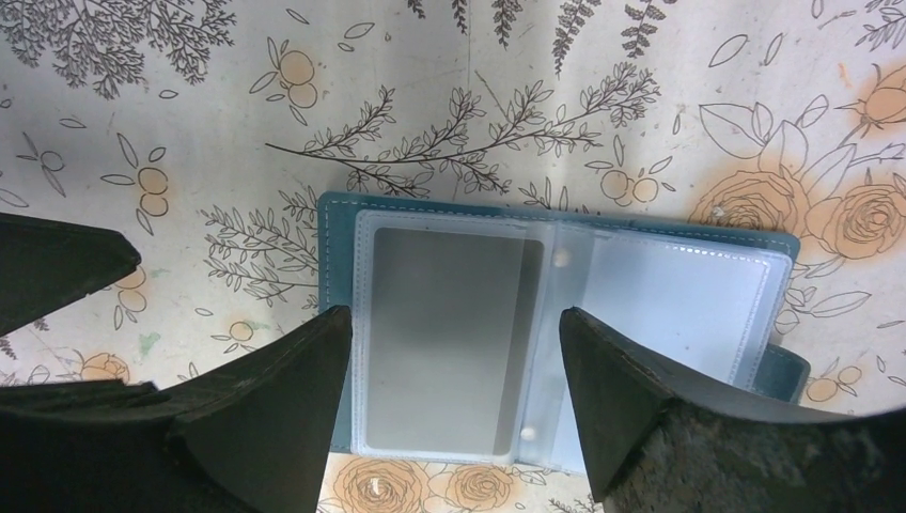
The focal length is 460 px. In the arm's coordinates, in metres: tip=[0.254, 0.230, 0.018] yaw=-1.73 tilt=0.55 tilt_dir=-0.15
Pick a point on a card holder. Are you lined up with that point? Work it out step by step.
Card holder: at (467, 282)
Spot straight below the gripper: (455, 308)
Gap right in the image ≈ 0.004 m
Gap up in the image ≈ 0.010 m
Image right, in the arm's axes = (cos(yaw), sin(yaw)) = (cos(-1.73), sin(-1.73)) = (-0.159, -0.987)
Image up, in the arm's axes = (-sin(yaw), cos(yaw)) = (0.987, -0.159)
Move = gap right * image right + gap up * image up = 0.004 * (-0.159, -0.987) + 0.010 * (0.987, -0.159) = (0.009, -0.006) m
New position = tip + move = (0.254, 0.230) + (0.009, -0.006) = (0.263, 0.224) m
Length of the move = sqrt(0.009^2 + (-0.006)^2) = 0.011 m
Lined up (within 0.02 m)? 0.011 < 0.02, so yes
